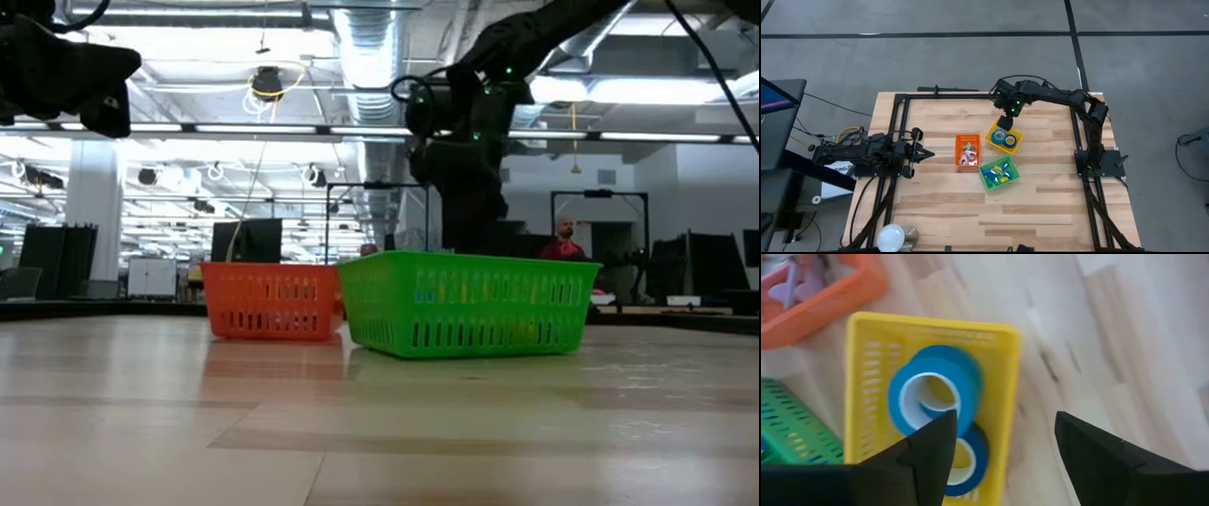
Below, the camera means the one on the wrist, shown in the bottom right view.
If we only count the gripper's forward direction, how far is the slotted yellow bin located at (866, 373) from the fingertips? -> 5.8 centimetres
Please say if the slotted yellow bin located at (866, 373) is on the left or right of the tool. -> left
